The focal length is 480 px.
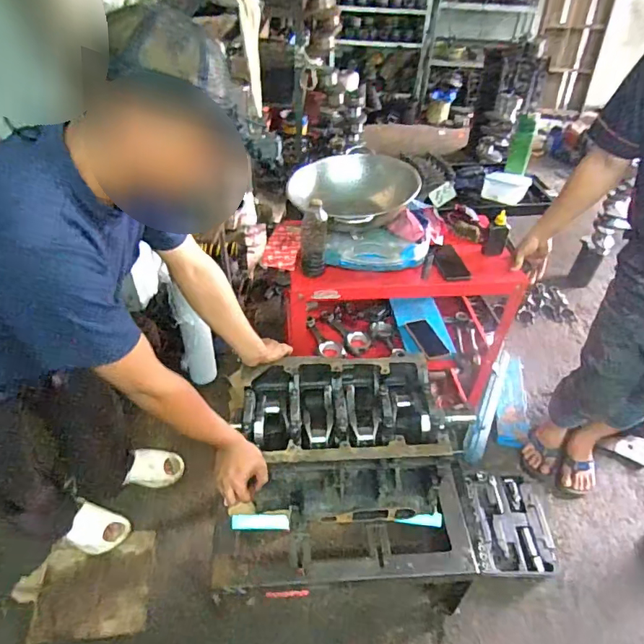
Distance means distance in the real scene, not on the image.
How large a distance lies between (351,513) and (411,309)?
72.9 centimetres

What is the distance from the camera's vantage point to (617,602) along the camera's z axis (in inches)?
54.14

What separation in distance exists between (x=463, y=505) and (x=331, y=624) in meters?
0.48

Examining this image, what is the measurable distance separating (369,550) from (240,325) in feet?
2.02

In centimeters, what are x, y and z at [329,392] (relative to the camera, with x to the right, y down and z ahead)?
(1.7, 16.0, 108.7)

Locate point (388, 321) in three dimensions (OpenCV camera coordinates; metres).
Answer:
(0.224, -0.001, 1.611)

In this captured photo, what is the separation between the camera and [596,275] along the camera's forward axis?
7.993 ft

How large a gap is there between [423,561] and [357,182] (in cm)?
98.6

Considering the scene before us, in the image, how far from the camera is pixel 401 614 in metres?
1.31

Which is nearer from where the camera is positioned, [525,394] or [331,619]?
[331,619]

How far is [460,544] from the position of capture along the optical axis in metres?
1.18

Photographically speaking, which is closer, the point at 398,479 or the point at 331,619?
the point at 398,479

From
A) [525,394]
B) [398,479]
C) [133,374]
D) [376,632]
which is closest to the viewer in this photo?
[133,374]

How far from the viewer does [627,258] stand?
119.8 cm

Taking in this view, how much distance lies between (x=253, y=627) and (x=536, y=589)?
819 mm

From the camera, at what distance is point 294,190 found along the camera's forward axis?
1310 millimetres

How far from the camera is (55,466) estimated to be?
1.40 m

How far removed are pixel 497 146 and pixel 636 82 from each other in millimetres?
968

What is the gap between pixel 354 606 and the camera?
131.9cm

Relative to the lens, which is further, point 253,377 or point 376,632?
point 376,632

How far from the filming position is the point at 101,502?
1499 mm

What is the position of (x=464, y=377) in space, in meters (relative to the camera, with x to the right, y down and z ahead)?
(0.564, 0.221, 1.898)

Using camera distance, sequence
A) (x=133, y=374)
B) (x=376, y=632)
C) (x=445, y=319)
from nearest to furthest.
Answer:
1. (x=133, y=374)
2. (x=376, y=632)
3. (x=445, y=319)
